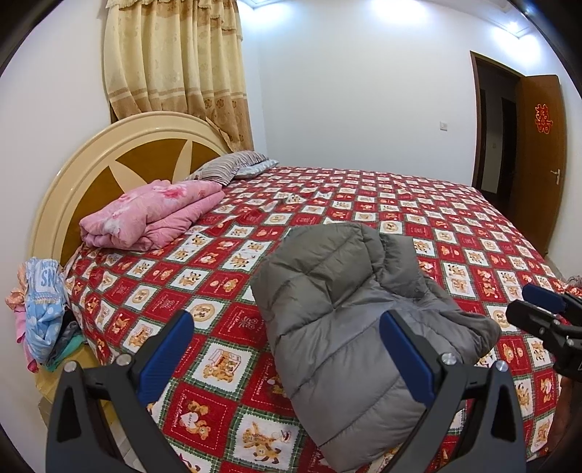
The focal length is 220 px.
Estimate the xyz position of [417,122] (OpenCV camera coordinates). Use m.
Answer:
(1.358, -1.283, 1.714)

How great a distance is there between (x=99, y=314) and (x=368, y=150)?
246.7cm

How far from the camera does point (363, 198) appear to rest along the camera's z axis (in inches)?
35.33

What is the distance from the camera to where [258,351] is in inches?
12.18

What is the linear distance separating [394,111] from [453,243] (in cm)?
194.6

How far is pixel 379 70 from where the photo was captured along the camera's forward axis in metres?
1.575

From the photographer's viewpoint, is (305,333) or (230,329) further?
(230,329)

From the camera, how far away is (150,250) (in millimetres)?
615

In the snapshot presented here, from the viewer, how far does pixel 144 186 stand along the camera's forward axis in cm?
86.3

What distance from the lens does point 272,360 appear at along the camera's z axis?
0.293 m

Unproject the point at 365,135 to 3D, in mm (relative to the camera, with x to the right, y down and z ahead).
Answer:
(848, -1171, 2012)

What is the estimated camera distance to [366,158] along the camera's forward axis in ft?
7.007

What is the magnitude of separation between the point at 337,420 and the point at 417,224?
2.228 feet

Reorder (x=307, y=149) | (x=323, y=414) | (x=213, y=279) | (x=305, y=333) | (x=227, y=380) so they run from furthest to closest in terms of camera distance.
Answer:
(x=307, y=149)
(x=213, y=279)
(x=227, y=380)
(x=305, y=333)
(x=323, y=414)

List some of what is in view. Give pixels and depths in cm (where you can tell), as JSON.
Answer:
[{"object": "open wooden door", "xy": [542, 160]}, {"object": "striped pillow", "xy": [229, 169], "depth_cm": 129.6}, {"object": "grey puffer jacket", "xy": [349, 313]}, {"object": "bear-patterned bedspread", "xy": [455, 233], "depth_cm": 58.2}, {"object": "folded pink quilt", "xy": [153, 215], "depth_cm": 61.0}]

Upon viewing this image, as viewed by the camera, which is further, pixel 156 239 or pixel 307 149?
pixel 307 149

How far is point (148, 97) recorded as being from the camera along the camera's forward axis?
90.7cm

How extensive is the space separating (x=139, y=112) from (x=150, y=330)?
1193 mm
